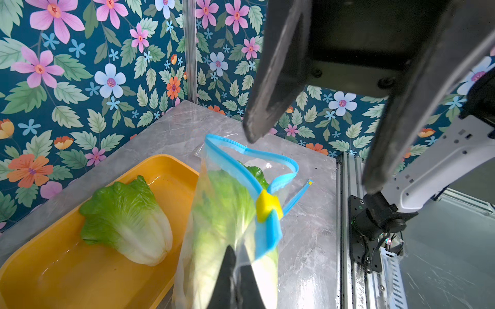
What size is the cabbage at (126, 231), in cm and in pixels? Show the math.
True size: about 16.6 cm
Endpoints: (101, 188), (145, 264)
Size in the image = sqrt((145 - 101)^2 + (264 - 188)^2) = 88 px
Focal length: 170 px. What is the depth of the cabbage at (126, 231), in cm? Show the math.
Distance from the camera = focal length * true size / size in the image = 170 * 16.6 / 88 = 32.1 cm
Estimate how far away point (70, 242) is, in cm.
35.8
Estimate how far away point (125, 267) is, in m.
0.36
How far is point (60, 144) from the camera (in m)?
0.42
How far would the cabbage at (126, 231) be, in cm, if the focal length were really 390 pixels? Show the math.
Distance from the camera = focal length * true size / size in the image = 390 * 16.6 / 88 = 73.6 cm
